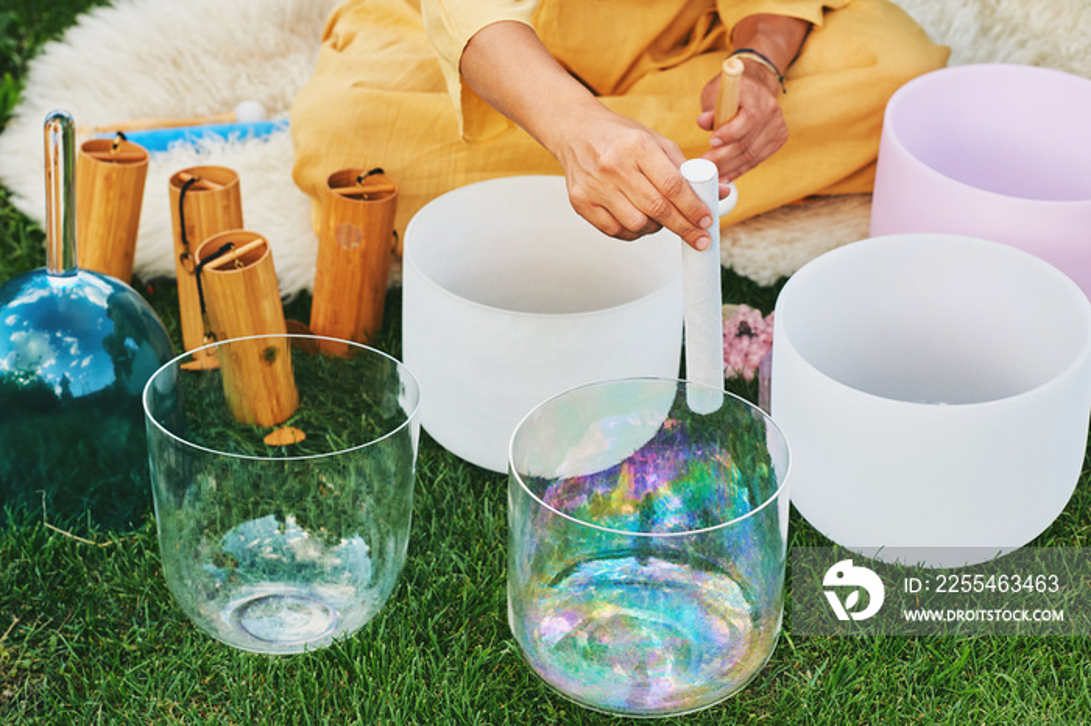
Input: The clear glass singing bowl @ (646, 544): how wide (metres)? No need to be exact.
Output: 0.2 meters
Input: Compute the norm of the vector from the bamboo tube @ (248, 317) to the clear glass singing bowl @ (646, 544). Give it in metres. No need to be exact.
Output: 0.4 meters
Input: The bamboo tube @ (248, 317) is how far from the camera (metres)? No need to be exact.
Output: 1.5 meters
